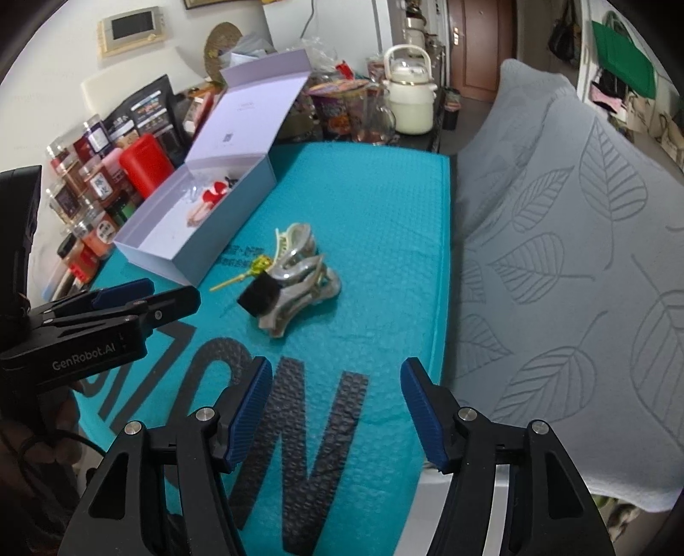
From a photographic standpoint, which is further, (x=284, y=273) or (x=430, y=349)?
(x=284, y=273)

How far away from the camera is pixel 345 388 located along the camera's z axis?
0.214 meters

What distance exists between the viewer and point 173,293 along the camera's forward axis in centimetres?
13.6

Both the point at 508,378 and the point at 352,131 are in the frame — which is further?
the point at 352,131

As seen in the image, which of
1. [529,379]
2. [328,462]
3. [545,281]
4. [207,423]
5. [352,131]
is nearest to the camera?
[207,423]

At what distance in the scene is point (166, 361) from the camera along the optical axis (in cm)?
25.2

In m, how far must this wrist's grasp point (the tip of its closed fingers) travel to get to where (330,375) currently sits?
0.101

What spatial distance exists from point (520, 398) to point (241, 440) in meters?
0.266

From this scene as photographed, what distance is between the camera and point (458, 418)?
0.236 ft

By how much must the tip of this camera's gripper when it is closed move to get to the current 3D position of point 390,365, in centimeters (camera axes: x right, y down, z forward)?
(4.6, 2.7, 8.8)

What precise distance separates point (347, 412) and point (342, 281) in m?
0.133

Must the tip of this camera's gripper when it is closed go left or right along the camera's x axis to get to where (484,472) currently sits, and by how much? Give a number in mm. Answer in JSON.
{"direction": "right", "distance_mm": 38}

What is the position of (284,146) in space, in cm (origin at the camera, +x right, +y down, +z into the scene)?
(-10.1, -28.4, 45.3)

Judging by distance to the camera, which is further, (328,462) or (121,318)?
(328,462)

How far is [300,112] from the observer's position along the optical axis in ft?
1.646

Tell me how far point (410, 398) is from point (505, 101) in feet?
2.714

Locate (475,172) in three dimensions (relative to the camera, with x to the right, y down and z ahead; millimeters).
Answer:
(375, -323, 589)

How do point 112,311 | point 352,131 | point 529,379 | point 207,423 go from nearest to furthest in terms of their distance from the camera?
point 207,423 < point 112,311 < point 529,379 < point 352,131

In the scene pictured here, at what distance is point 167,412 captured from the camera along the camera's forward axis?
0.711ft

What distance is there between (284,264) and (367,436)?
0.175 m

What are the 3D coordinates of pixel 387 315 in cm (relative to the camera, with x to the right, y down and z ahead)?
(4.8, 2.2, 24.4)

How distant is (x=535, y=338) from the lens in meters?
0.218

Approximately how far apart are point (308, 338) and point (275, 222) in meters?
0.177

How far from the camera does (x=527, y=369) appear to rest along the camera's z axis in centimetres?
21.4

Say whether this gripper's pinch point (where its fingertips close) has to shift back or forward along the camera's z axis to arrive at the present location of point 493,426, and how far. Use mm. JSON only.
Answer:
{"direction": "back", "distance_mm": 60}

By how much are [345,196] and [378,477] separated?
0.332 m

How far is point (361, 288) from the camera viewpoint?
0.875ft
